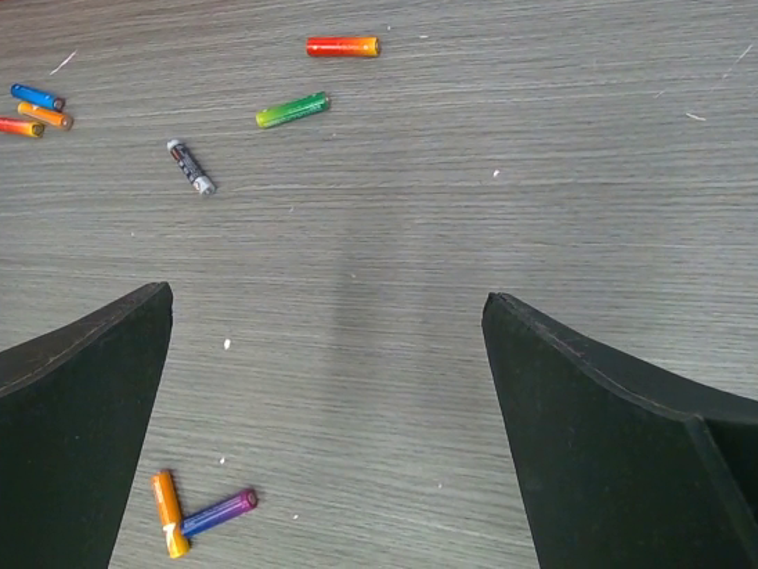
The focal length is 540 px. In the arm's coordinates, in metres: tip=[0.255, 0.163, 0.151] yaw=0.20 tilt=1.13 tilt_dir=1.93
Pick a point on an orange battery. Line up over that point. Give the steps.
Orange battery: at (58, 119)
Going straight down, the gripper lands at: (416, 330)
Error right in the picture ≈ -0.233 m
Error up in the picture ≈ 0.141 m
Picture right, in the arm's axes = (cos(yaw), sin(yaw)) = (cos(0.20), sin(0.20)) = (0.980, 0.199)
Picture up, in the arm's axes = (-sin(yaw), cos(yaw)) = (-0.199, 0.980)
Move = error right · picture right + error up · picture up = -0.233 · (0.980, 0.199) + 0.141 · (-0.199, 0.980) = (-0.256, 0.092) m
Goal = tip + move = (0.255, 0.163) + (-0.256, 0.092) = (-0.001, 0.255) m
Length of the move = √((-0.256)² + 0.092²) = 0.272 m
Already lined up (within 0.02 m)? 0.272 ≥ 0.02, so no
